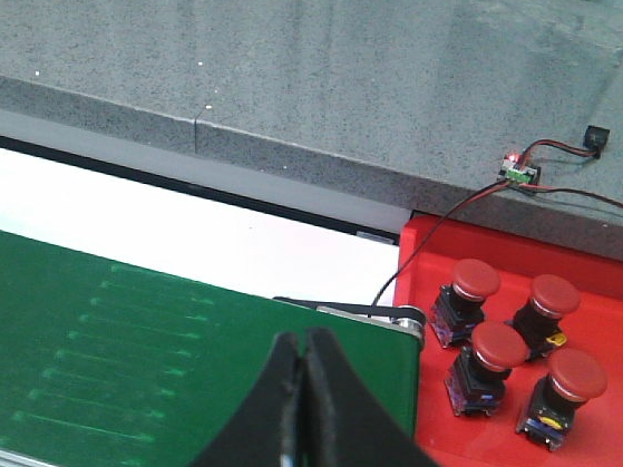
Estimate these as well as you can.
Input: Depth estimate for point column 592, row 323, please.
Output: 520 millimeters
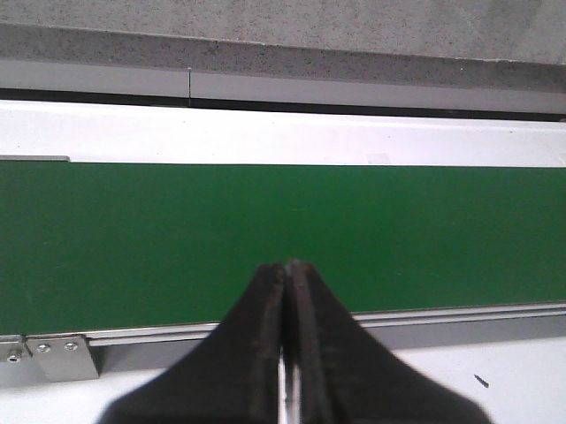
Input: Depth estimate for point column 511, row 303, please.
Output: 328 millimeters
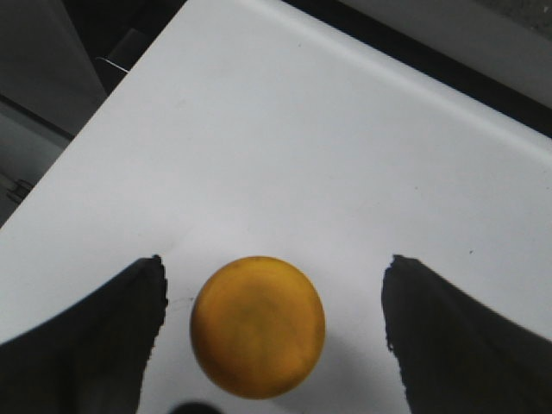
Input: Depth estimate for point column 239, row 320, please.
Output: 117 millimeters
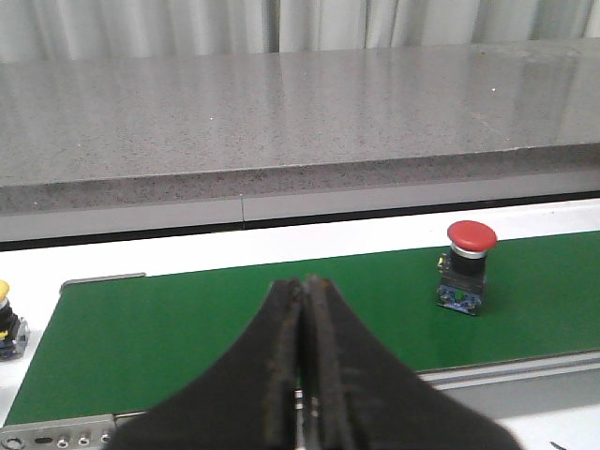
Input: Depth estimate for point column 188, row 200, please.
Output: 598 millimeters
